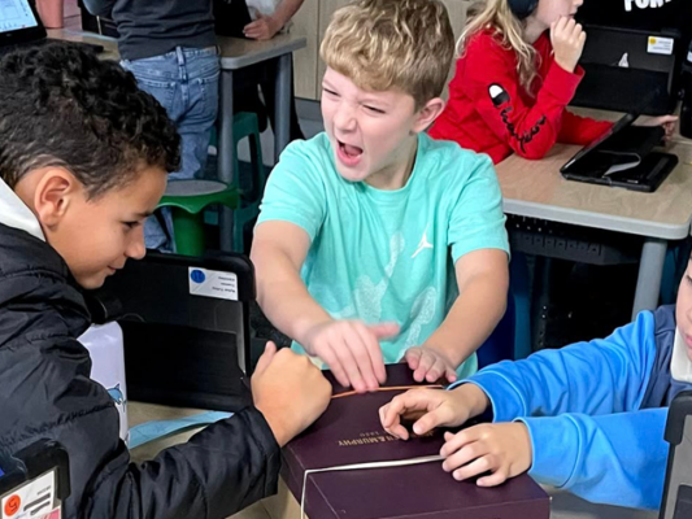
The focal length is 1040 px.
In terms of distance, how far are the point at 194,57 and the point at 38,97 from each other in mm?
2155

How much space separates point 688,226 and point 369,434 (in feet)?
4.13

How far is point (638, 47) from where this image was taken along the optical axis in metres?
2.51

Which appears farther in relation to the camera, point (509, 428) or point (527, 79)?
point (527, 79)

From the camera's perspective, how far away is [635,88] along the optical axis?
101 inches

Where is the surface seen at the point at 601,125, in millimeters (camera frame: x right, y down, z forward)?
(637, -335, 2579)

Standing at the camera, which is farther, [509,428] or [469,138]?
[469,138]

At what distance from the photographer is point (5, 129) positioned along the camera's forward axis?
102 centimetres

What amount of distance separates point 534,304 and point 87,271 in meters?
1.69

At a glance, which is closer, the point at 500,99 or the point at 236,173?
the point at 500,99

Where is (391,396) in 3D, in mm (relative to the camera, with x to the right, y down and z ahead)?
(50, 152, 1148)

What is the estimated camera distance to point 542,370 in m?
1.32

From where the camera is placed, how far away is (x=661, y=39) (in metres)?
2.48

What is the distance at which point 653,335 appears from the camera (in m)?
1.38

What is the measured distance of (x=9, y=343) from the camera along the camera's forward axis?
3.08 feet

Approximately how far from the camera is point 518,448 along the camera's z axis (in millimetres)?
1061

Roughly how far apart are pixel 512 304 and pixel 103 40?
1.89 meters

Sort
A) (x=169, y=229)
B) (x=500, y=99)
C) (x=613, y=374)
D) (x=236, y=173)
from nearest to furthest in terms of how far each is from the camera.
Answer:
(x=613, y=374)
(x=500, y=99)
(x=169, y=229)
(x=236, y=173)

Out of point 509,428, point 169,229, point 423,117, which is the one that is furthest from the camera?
point 169,229

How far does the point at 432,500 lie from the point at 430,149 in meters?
0.86

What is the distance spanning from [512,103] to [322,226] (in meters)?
0.88

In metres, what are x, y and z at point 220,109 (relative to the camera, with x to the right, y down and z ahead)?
(-0.41, -0.49, 3.40)

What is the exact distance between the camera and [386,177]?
1678 mm
